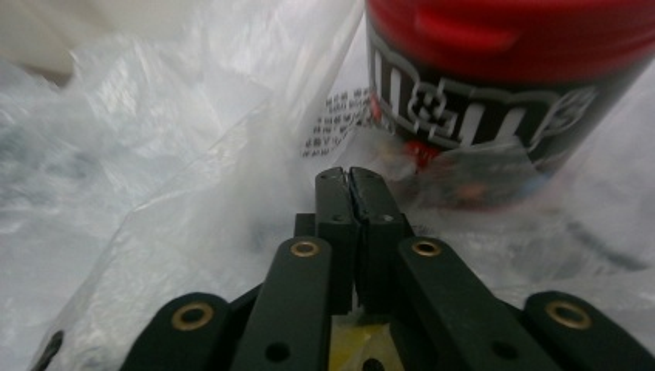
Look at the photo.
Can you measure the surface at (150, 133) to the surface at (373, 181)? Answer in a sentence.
The actual distance between the surface at (150, 133) and the surface at (373, 181) is close to 12.0cm.
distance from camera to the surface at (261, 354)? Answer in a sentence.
Measured from the camera, the surface at (261, 354) is 4.7cm away.
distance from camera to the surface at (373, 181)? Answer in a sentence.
In this image, the depth of the surface at (373, 181) is roughly 9.8cm.
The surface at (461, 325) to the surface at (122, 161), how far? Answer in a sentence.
Taking depth into account, the surface at (461, 325) and the surface at (122, 161) are 16.1cm apart.
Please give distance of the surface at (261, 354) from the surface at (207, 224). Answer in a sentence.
From the surface at (261, 354) to the surface at (207, 224) it is 7.7cm.
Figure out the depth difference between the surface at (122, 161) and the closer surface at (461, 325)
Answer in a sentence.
Along the optical axis, the surface at (122, 161) is offset behind the surface at (461, 325) by 10.5cm.
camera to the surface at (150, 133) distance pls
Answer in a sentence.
The surface at (150, 133) is at a depth of 16.2cm.
